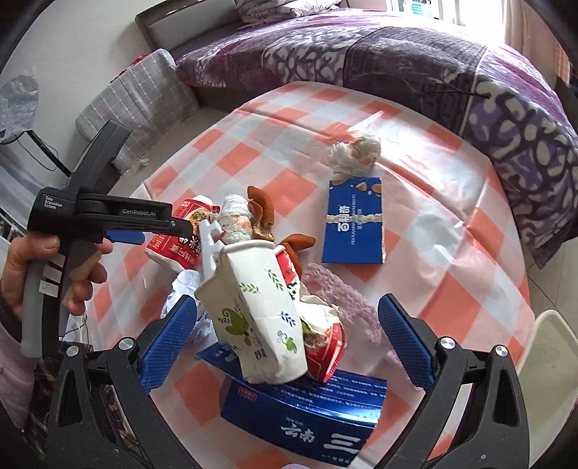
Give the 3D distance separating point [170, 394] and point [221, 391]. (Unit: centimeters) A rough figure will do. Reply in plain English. Going straight from point [170, 394] to point [221, 391] covers 7 cm.
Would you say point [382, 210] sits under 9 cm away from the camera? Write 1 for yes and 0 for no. 0
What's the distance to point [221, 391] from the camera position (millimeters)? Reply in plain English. From the viewpoint of this photo, point [221, 391] is 167 mm away.
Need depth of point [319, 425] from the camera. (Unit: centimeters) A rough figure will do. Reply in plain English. The z-distance from the camera to point [319, 425] is 10 cm.
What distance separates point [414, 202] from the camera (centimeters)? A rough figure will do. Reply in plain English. Looking through the camera, point [414, 202] is about 20 cm away.
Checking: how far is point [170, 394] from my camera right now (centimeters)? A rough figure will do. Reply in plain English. The depth of point [170, 394] is 17 cm.
